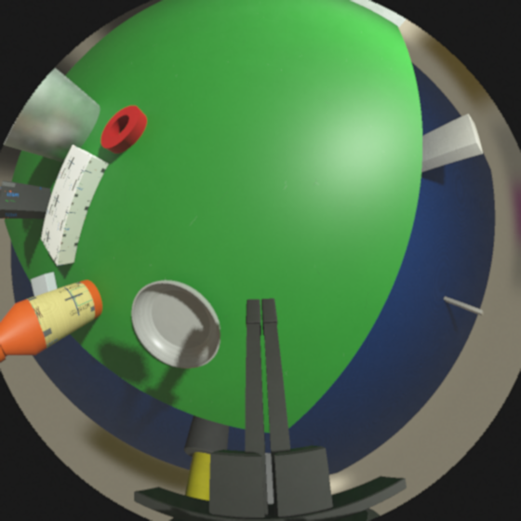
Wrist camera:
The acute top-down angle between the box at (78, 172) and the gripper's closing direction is 56°.
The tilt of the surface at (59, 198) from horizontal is 0°.
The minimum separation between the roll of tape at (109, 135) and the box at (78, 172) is 1.5 centimeters.
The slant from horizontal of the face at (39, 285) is 0°.
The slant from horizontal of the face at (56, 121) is 89°.
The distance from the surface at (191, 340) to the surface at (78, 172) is 23.7 centimeters.
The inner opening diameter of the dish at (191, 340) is 9.1 centimeters.
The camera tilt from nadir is 7°.
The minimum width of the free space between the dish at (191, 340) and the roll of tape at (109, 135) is 16.1 centimeters.
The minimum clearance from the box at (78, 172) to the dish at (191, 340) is 13.7 centimeters.
